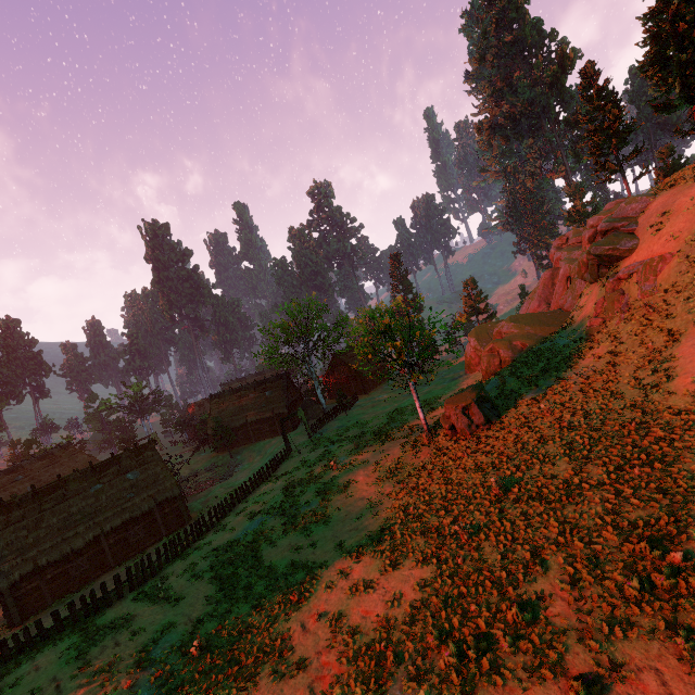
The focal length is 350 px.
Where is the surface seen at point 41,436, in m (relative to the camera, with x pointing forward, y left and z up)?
(73.19, 64.38, -18.64)

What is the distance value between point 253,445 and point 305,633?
121 ft

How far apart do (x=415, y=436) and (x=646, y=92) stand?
305ft

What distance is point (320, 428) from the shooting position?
41.8 meters

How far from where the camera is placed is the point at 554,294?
40219 millimetres

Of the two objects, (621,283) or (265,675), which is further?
(621,283)

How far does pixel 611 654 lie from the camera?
8555 mm

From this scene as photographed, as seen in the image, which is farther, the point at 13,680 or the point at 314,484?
the point at 314,484

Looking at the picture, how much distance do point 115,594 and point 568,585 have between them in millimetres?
21932

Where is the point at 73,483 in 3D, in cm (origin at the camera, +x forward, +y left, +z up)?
(2975, 2347, -1167)

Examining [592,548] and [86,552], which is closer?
[592,548]

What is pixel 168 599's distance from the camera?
17.8 meters

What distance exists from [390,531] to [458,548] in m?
4.29

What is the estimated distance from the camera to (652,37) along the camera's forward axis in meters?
22.5

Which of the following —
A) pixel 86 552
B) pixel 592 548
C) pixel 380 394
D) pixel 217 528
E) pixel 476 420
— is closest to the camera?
pixel 592 548

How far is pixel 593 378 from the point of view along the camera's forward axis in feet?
66.9

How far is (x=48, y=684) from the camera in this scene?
13.8 meters

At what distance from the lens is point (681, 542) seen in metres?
9.91

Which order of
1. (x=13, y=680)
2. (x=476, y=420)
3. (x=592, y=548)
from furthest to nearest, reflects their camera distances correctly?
1. (x=476, y=420)
2. (x=13, y=680)
3. (x=592, y=548)

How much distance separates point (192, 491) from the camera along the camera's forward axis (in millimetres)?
42375

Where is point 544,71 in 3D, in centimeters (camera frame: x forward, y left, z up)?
(6481, -3676, 5155)

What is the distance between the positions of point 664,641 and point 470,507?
7.82 m

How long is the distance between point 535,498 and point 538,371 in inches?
521
